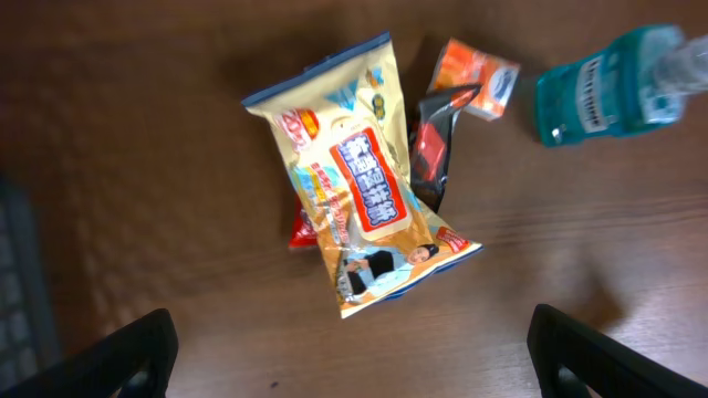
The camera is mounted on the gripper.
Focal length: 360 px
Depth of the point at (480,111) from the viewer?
From where the picture was taken, the point at (480,111) is about 35.1 cm away.
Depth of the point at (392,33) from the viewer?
From where the picture was taken, the point at (392,33) is about 36.7 cm away.
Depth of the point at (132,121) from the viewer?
From where the picture was taken, the point at (132,121) is about 37.2 cm away.
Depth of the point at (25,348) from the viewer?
From where the picture was taken, the point at (25,348) is about 34.2 cm away.
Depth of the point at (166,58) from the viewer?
From where the picture was taken, the point at (166,58) is about 36.8 cm away.
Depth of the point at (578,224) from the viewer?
From where the picture was taken, the point at (578,224) is about 38.0 cm away.
